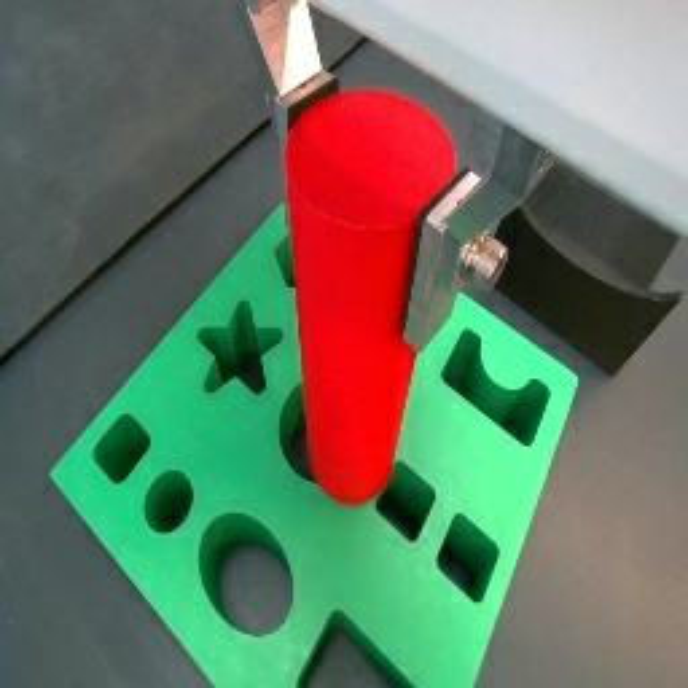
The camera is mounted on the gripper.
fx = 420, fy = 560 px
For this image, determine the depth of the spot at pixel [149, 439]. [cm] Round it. 27cm
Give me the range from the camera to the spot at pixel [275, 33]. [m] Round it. 0.13m
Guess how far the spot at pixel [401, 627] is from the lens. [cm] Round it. 21cm
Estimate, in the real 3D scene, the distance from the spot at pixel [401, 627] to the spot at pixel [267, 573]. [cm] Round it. 9cm
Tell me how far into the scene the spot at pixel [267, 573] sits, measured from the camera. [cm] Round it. 26cm
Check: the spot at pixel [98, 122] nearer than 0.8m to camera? yes
